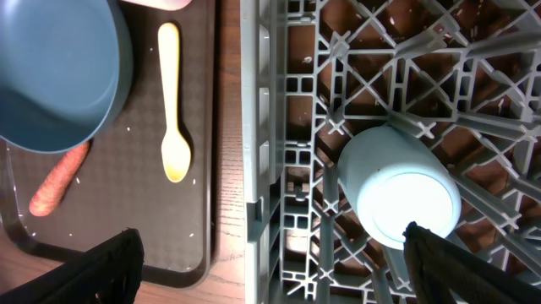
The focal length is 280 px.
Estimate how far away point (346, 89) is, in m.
0.243
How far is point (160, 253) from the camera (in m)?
0.335
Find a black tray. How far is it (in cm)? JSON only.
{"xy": [122, 195], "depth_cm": 32.7}
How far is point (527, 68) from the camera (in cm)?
21.0
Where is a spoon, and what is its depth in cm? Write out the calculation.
Location: (175, 151)
Opposite edges: (163, 25), (179, 181)
Apparent size = sqrt((179 - 163)**2 + (181 - 25)**2) = 157 px
Actual size ~ 15.9 cm
Distance from the camera = focal length * actual size / apparent size = 280 * 15.9 / 157 = 28.4 cm
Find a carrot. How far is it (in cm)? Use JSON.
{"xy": [47, 197], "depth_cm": 32.5}
